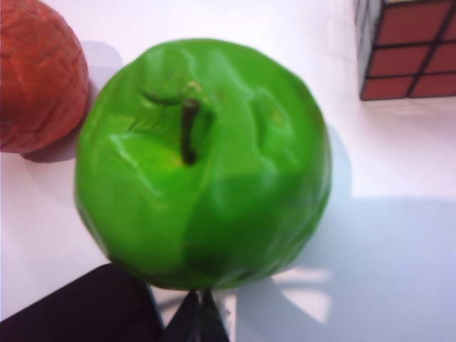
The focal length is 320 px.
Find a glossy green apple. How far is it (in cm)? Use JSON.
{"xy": [203, 163], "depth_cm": 7.7}
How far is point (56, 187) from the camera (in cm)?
17.2
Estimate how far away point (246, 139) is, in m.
0.08
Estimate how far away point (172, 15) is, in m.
0.18
